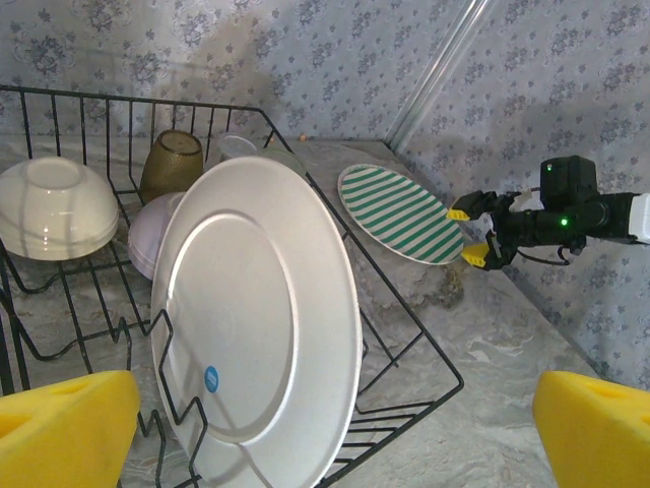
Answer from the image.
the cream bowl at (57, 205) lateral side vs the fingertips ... left
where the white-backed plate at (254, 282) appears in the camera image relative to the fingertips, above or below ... above
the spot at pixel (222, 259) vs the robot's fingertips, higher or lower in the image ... higher
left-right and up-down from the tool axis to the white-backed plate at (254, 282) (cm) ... left 6, then down 7
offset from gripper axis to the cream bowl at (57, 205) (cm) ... left 26, then down 5
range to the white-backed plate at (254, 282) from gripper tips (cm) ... 19
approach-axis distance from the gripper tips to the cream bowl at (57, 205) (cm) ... 27
